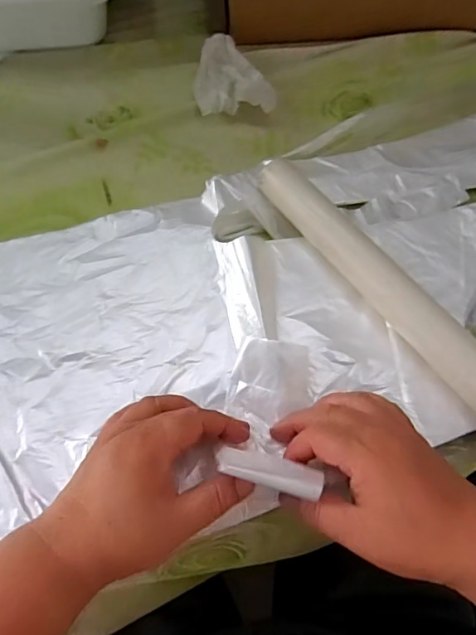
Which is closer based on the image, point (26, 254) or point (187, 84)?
point (26, 254)

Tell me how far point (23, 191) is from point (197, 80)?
253 millimetres

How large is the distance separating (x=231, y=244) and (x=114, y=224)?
0.405 ft

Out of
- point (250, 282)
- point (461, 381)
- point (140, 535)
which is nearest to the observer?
point (140, 535)

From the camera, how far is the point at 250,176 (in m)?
0.478

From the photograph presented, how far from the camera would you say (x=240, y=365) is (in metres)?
0.382

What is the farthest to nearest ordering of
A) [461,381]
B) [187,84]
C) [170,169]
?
[187,84]
[170,169]
[461,381]

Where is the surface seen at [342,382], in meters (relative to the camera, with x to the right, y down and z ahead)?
(0.085, 0.053, 0.381)

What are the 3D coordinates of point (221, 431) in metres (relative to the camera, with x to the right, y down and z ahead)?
(-0.011, 0.079, 0.325)

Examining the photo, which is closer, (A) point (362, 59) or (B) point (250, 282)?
(B) point (250, 282)

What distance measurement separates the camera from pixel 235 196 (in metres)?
0.462

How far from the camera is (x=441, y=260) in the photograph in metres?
0.434

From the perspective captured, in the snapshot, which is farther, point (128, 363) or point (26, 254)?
point (26, 254)

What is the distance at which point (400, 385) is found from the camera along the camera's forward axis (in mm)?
380

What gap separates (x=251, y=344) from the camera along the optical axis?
14.98 inches

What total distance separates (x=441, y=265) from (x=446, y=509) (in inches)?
9.43

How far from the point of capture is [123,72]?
0.608m

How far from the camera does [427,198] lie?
0.485 m

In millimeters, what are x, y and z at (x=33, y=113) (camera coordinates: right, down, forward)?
(-248, -248, 567)

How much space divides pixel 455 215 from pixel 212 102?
30.7 centimetres

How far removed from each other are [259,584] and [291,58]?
0.654 metres

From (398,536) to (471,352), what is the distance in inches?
6.35

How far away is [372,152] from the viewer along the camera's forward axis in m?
0.517
